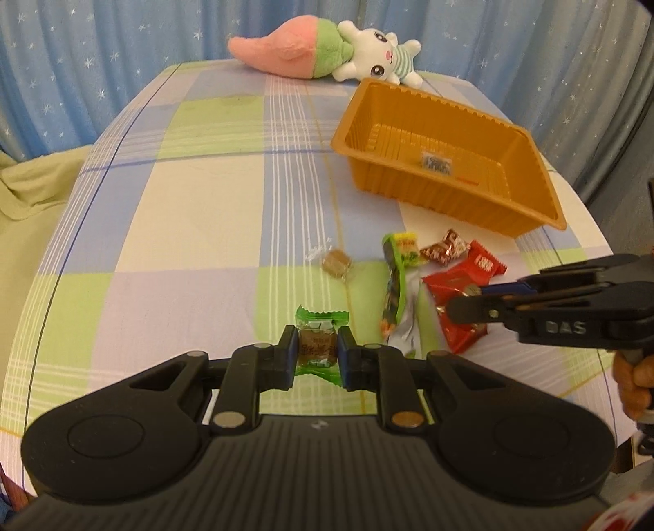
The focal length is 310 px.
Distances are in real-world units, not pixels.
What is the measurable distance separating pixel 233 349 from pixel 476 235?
280 millimetres

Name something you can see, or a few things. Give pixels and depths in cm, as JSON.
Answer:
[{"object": "green-wrapped candy", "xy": [318, 345], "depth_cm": 14.4}, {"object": "brown caramel", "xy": [337, 262], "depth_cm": 26.5}, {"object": "orange plastic tray", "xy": [531, 180], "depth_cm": 32.4}, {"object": "blue starred curtain", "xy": [102, 61], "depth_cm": 54.9}]

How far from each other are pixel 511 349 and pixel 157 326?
1.037 feet

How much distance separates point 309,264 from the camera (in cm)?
27.5

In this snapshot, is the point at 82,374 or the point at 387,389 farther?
the point at 82,374

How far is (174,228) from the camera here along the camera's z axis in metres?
0.286

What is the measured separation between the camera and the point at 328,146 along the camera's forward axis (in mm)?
386

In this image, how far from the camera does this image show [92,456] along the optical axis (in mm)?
38

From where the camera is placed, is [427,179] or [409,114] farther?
[409,114]

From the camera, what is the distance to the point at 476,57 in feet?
2.301

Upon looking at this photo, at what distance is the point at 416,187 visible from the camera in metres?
0.303

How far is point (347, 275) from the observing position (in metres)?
0.271

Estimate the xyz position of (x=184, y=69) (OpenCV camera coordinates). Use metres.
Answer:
(-0.315, -0.446, 0.561)

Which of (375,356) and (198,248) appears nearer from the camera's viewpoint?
(375,356)

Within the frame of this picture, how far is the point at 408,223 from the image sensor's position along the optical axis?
0.315 metres

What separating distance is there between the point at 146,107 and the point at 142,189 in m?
0.248

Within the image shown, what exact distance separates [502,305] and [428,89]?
1.921 feet

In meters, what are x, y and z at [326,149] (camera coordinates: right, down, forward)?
(0.010, -0.143, 0.381)
